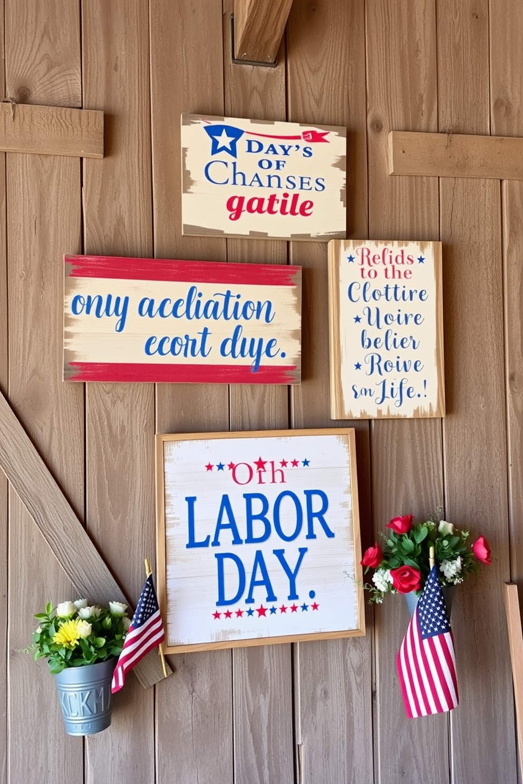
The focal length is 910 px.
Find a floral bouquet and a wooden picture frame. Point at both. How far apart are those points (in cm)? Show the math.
Floral bouquet: pixel (414, 556), depth: about 179.3 cm
Wooden picture frame: pixel (258, 538), depth: about 182.0 cm
Gap across the image: about 31.0 cm
Depth gap = 182.0 - 179.3 = 2.7 cm
Distance = sqrt(gap across the image^2 + depth gap^2) = sqrt(31.0^2 + 2.7^2) = 31.1 cm
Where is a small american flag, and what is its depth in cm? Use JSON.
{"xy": [429, 655], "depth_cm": 173.8}
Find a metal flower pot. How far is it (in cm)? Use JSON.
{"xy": [86, 697], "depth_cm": 164.3}
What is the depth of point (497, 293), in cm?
198.9
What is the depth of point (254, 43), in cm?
183.2
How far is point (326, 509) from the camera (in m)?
1.852
